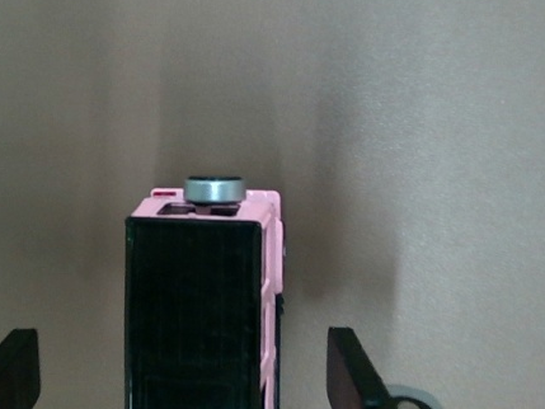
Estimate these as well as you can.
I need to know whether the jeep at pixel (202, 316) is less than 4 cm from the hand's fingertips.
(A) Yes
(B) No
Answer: A
